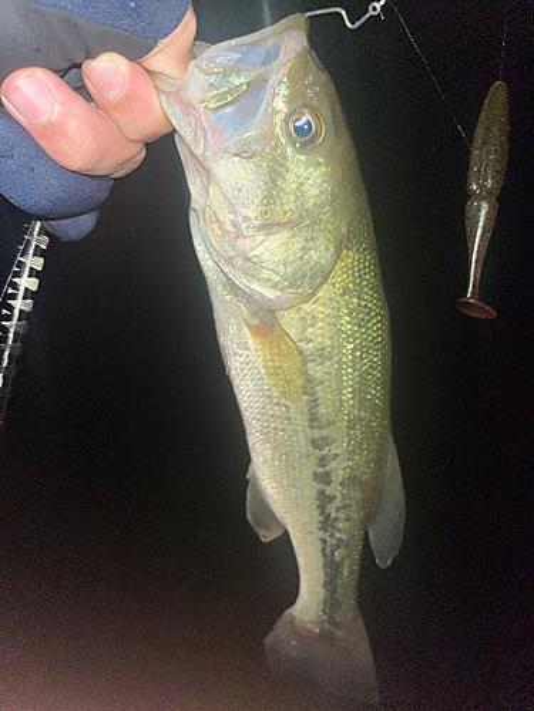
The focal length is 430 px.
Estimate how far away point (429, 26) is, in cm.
19.1
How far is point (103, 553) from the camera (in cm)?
20.3
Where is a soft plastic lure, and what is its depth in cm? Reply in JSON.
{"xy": [483, 192], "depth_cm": 18.0}
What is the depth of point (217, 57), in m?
0.08
